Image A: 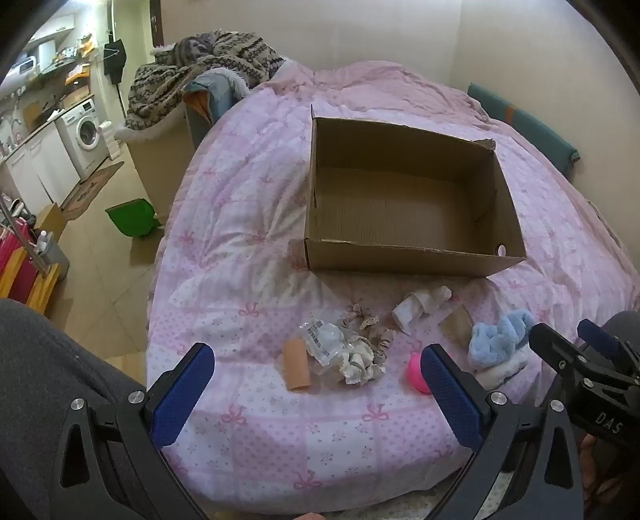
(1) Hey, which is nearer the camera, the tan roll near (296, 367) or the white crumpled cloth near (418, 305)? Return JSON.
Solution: {"answer": "tan roll"}
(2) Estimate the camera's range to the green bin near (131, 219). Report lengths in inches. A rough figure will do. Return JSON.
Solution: {"answer_in": 34}
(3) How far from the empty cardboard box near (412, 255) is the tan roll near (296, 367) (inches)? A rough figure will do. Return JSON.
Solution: {"answer_in": 6}
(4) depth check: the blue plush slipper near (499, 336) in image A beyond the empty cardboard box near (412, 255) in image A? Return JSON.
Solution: {"answer": false}
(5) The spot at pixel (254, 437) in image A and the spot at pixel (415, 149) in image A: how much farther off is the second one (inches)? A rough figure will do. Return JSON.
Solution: {"answer_in": 5}
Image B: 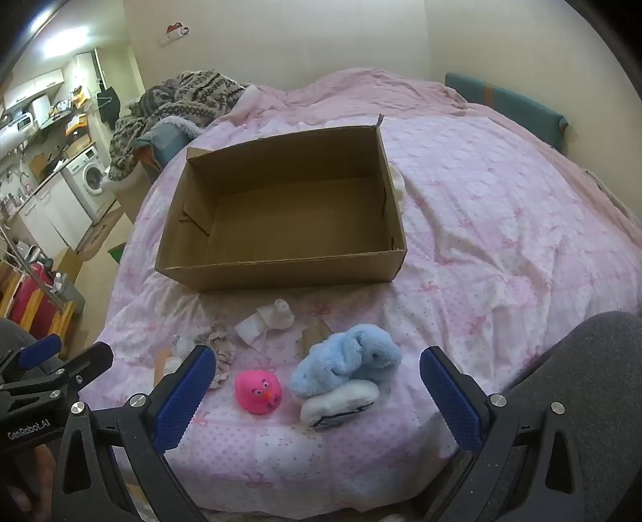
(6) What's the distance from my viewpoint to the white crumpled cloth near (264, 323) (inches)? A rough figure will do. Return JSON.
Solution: {"answer_in": 10}
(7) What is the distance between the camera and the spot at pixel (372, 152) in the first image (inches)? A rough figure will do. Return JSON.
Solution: {"answer_in": 13}
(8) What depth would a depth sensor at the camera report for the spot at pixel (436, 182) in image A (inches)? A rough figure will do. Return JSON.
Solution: {"answer_in": 14}
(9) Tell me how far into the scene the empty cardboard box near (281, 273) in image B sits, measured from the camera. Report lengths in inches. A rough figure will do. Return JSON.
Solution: {"answer_in": 10}
